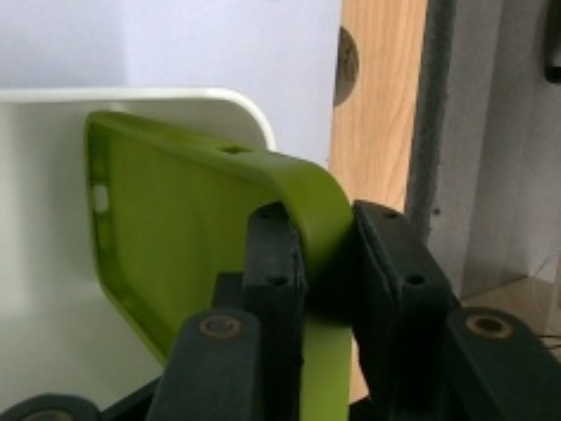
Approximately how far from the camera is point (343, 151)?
32.9 cm

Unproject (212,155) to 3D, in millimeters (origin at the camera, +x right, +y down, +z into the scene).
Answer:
(-16, -13, 123)

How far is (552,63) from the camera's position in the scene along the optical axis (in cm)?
165.5

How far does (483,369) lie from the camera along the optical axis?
0.200 ft

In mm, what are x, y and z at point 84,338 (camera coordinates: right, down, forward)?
(-84, 55, 221)

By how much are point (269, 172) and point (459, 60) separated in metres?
1.420

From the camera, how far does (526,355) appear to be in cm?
6.4

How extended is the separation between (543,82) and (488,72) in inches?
12.37

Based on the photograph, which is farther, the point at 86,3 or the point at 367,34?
the point at 367,34

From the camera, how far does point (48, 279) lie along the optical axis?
214 millimetres

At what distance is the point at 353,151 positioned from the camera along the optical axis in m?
0.335

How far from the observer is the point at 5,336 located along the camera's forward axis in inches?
8.14

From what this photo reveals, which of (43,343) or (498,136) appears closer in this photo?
(43,343)

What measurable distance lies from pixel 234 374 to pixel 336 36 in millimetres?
250

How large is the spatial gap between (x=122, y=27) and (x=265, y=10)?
0.073 m

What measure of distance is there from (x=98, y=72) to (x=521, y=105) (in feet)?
5.384

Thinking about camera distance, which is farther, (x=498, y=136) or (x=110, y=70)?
(x=498, y=136)

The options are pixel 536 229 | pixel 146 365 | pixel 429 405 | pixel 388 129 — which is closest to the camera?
pixel 429 405

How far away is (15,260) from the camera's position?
0.204m

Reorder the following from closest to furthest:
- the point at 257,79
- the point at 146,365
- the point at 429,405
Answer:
the point at 429,405 → the point at 146,365 → the point at 257,79

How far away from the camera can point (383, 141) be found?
35.3cm

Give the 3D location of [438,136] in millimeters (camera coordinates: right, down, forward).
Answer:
(424, -198, 1391)

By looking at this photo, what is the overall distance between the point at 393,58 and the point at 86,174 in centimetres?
22.0
